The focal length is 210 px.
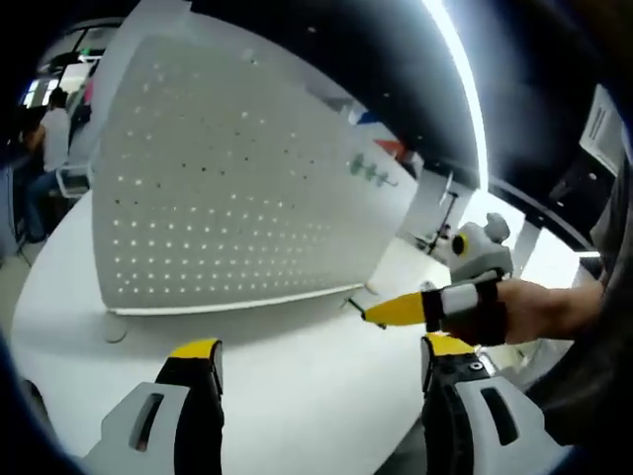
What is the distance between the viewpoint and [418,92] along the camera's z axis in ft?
7.673

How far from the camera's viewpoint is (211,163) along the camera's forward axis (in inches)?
8.48

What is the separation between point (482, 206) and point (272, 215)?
19.207ft

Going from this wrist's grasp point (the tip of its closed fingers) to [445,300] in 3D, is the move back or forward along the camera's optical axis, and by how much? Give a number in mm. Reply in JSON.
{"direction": "forward", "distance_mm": 20}

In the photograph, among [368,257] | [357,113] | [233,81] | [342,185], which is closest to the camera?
[233,81]

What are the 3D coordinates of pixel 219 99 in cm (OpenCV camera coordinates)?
(-11.4, -16.1, 17.8)

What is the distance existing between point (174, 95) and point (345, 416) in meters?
0.459

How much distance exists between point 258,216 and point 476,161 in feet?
16.640

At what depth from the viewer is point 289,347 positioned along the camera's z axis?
324 mm

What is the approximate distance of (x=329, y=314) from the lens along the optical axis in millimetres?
461

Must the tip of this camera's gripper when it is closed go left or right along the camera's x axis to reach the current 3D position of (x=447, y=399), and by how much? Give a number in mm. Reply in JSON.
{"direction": "right", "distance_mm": 48}

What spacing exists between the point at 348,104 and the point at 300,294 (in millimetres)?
2946

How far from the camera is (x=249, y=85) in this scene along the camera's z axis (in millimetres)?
189

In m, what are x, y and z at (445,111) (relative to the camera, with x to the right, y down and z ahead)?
(2.061, -2.136, 2.488)

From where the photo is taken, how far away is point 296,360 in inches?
11.94

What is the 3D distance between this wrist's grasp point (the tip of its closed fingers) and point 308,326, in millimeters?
297

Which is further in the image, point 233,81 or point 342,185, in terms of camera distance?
point 342,185

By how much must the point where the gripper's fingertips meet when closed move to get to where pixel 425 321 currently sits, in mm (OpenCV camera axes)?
(87, 13, 20)

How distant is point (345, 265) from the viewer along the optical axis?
21.06 inches

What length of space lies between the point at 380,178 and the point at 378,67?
2.920 metres

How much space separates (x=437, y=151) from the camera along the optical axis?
393.1cm

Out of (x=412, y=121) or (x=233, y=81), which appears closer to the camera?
(x=233, y=81)

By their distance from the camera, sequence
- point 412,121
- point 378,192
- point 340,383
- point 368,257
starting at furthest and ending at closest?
point 412,121 → point 368,257 → point 378,192 → point 340,383

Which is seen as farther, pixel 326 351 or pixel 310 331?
pixel 310 331

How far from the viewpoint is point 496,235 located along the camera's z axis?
0.166 meters

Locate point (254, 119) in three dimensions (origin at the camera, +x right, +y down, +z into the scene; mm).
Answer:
(-80, -151, 219)

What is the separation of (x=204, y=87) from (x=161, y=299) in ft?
0.966
